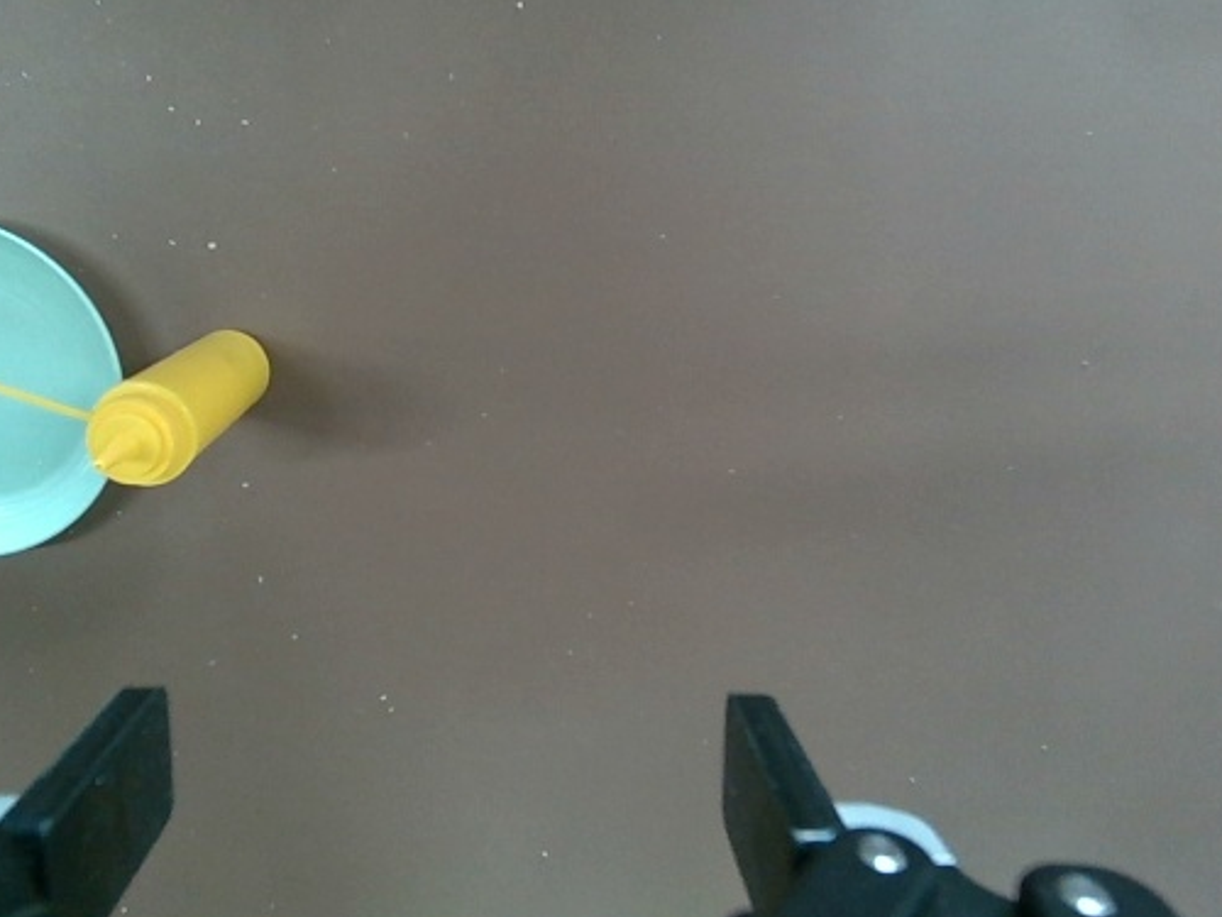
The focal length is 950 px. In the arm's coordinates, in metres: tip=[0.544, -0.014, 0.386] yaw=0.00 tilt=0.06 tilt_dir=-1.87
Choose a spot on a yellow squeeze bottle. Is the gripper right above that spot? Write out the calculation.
Yellow squeeze bottle: at (162, 414)
Spot straight below the gripper: (506, 356)
Error right in the image ~ -0.144 m
Error up in the image ~ -0.001 m
Image right, in the arm's axes = (cos(yaw), sin(yaw)) = (cos(0.00), sin(0.00)) = (1.000, 0.000)
Image up, in the arm's axes = (-sin(yaw), cos(yaw)) = (0.000, 1.000)
Move = error right * image right + error up * image up = -0.144 * (1.000, 0.000) + (-0.001) * (0.000, 1.000) = (-0.144, -0.001) m
Goal = tip + move = (0.544, -0.014) + (-0.144, -0.001) = (0.400, -0.015) m
Distance to move = sqrt((-0.144)**2 + (-0.001)**2) = 0.144 m
Lined up (within 0.02 m)? 0.144 >= 0.02, so no
